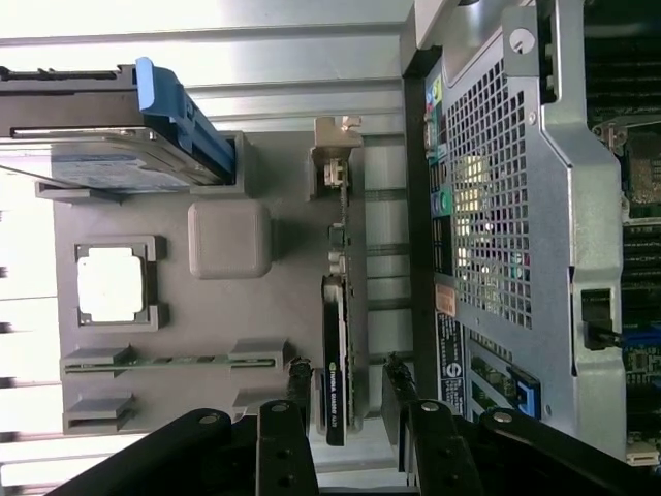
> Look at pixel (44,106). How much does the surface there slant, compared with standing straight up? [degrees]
88°
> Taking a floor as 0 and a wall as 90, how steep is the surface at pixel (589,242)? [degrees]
3°
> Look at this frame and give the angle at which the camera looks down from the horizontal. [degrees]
88°
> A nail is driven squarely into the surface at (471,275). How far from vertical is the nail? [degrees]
90°
